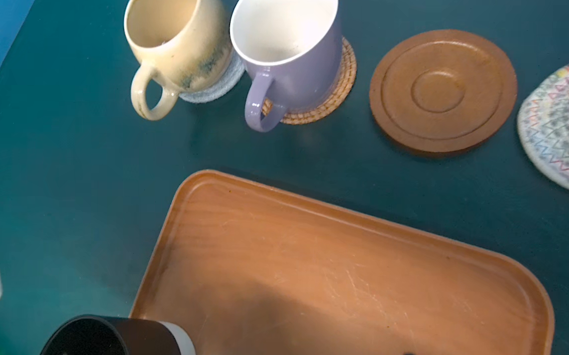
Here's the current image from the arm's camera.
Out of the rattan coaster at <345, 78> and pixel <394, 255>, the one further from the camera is the rattan coaster at <345, 78>.
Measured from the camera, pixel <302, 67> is 26.8 cm away.
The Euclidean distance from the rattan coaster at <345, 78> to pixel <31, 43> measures 50.6 cm.
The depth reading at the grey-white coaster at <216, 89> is 37.3 cm.
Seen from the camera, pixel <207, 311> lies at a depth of 30.1 cm.
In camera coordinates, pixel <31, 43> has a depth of 49.7 cm.
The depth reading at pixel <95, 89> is 42.6 cm.
